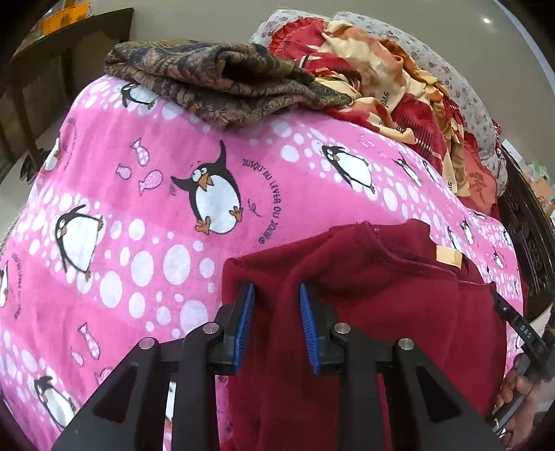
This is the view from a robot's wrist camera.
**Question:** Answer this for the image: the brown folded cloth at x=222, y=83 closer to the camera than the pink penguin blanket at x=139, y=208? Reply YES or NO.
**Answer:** YES

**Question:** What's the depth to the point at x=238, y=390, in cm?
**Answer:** 9.8 cm

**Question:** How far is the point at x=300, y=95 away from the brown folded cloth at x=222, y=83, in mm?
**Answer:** 80 mm

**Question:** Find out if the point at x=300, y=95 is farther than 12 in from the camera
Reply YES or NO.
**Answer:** NO

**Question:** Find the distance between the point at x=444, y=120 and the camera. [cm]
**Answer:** 45.0 cm

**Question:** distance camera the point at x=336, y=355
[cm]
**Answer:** 6.5 cm

